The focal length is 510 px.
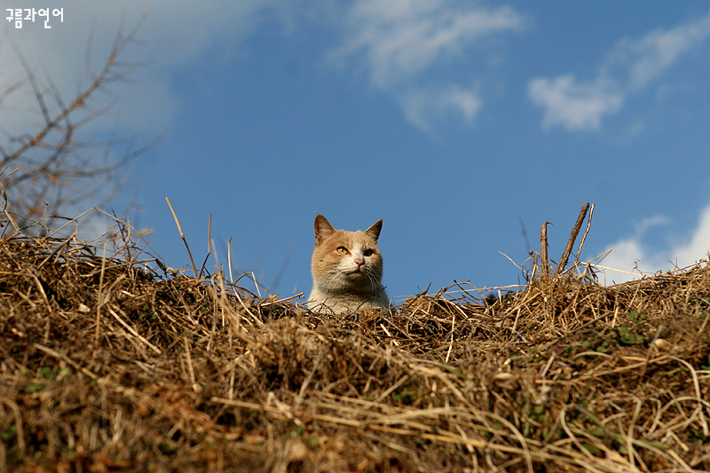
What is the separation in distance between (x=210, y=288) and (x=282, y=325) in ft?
2.76

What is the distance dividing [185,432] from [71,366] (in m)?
0.84

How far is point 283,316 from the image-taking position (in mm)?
4371

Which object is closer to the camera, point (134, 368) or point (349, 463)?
point (349, 463)

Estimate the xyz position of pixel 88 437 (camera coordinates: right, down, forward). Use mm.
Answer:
(-1079, 811, 2055)

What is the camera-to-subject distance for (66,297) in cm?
334

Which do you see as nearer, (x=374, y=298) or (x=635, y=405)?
(x=635, y=405)

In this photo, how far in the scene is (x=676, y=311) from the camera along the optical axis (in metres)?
3.31

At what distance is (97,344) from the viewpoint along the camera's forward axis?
2844mm

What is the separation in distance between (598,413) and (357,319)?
6.98 ft

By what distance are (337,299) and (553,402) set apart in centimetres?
276

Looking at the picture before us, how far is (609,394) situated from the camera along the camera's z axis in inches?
105

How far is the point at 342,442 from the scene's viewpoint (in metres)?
2.14

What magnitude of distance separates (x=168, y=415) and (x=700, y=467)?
95.6 inches

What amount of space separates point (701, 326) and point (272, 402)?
2.49 metres

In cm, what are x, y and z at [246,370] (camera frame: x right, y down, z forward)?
(-57, 70, 267)

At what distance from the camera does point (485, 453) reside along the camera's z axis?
2.19 metres

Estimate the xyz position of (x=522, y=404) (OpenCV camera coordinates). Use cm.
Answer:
(82, 82, 249)

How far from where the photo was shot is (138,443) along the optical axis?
2.07 m

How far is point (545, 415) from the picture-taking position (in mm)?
2457

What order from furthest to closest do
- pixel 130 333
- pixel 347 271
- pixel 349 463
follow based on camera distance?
pixel 347 271
pixel 130 333
pixel 349 463

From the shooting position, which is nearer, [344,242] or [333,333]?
[333,333]

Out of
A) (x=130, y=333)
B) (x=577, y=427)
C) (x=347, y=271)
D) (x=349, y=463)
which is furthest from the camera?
(x=347, y=271)
